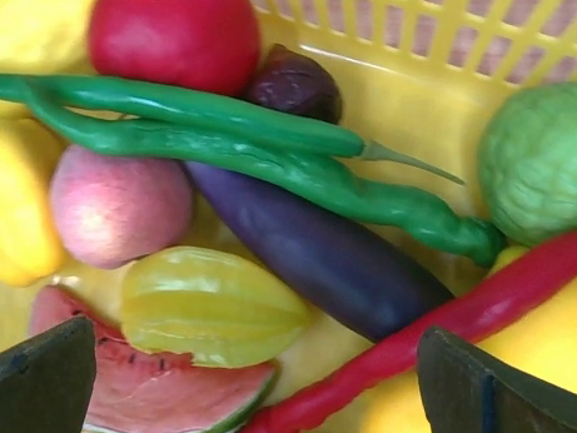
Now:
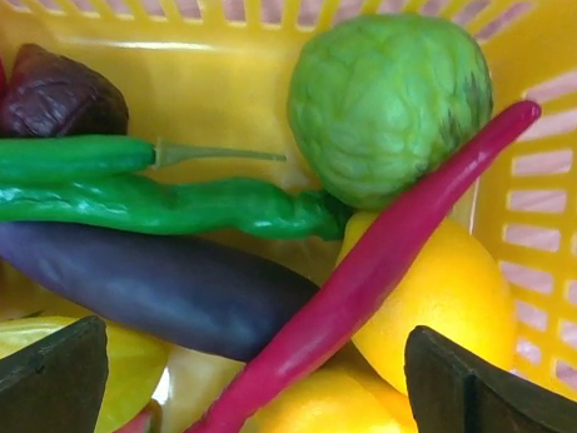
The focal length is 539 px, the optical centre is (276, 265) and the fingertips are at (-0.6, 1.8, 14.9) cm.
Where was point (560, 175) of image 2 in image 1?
out of view
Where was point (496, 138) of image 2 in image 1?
out of view
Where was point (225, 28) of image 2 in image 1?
[444, 68]
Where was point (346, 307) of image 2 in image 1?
[479, 316]
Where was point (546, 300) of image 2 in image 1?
out of view
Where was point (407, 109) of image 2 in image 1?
out of view
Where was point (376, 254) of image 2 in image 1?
[521, 279]
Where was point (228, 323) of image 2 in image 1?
[374, 303]
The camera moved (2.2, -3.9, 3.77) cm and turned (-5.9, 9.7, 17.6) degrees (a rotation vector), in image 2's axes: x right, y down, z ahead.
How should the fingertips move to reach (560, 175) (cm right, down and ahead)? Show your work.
Match in image 1: out of view, so can't triangulate
Estimated depth ≈ 19.7 cm
Right of the camera = (x - centre x) · depth / focal length = (560 - 276) · 19.7 / 539 = 10.4 cm
Down from the camera = (y - centre y) · depth / focal length = (175 - 265) · 19.7 / 539 = -3.3 cm
From the fingertips = (right, down, depth) - fingertips = (10.4, -3.3, 19.7) - (-0.6, 1.8, 14.9) = (11.0, -5.1, 4.8) cm
Between the fingers? no
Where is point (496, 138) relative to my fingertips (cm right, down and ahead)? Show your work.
Match in image 1: out of view, so can't triangulate
Estimated depth ≈ 17.2 cm
Right of the camera = (x - centre x) · depth / focal length = (496 - 276) · 17.2 / 539 = 7.0 cm
Down from the camera = (y - centre y) · depth / focal length = (138 - 265) · 17.2 / 539 = -4.1 cm
From the fingertips = (right, down, depth) - fingertips = (7.0, -4.1, 17.2) - (-0.6, 1.8, 14.9) = (7.6, -5.9, 2.3) cm
Between the fingers? no
